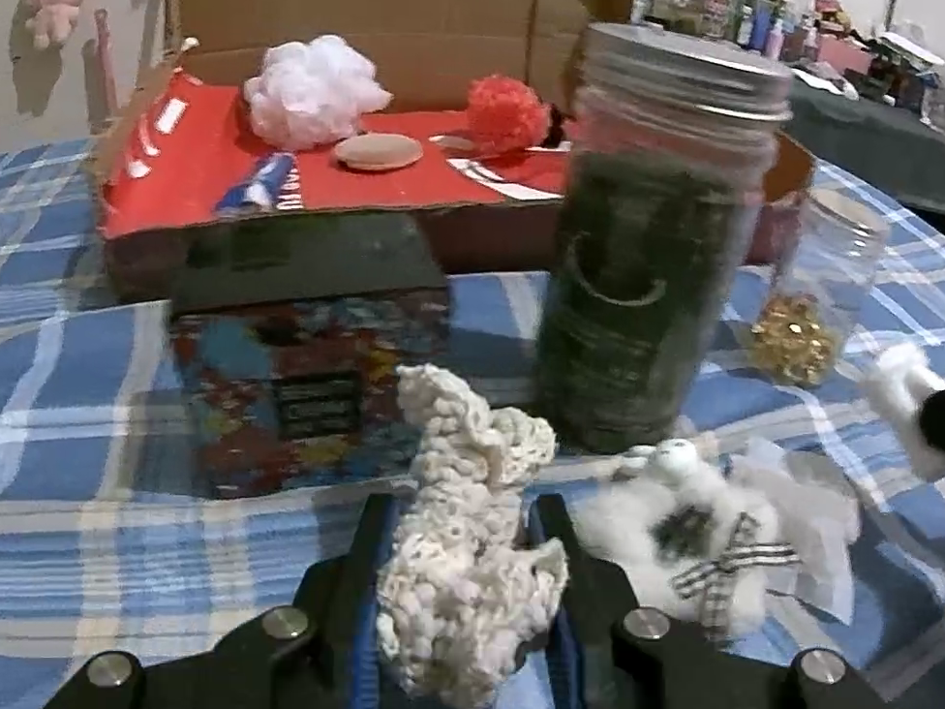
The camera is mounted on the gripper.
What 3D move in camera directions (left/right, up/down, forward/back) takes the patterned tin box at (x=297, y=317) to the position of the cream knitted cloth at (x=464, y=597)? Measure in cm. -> Right: 3.8 centimetres / down: 4.7 centimetres / back: 4.1 centimetres
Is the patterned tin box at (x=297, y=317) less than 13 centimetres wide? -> Yes
